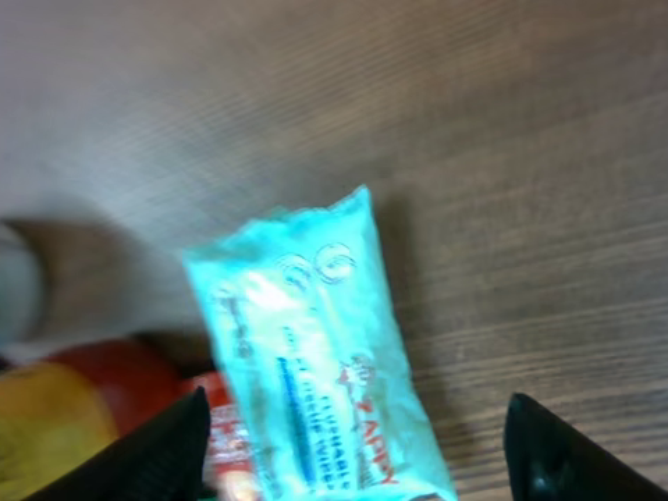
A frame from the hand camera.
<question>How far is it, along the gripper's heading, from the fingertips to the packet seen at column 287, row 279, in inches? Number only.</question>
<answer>2.7</answer>
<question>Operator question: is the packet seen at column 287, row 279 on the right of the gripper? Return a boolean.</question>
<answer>False</answer>
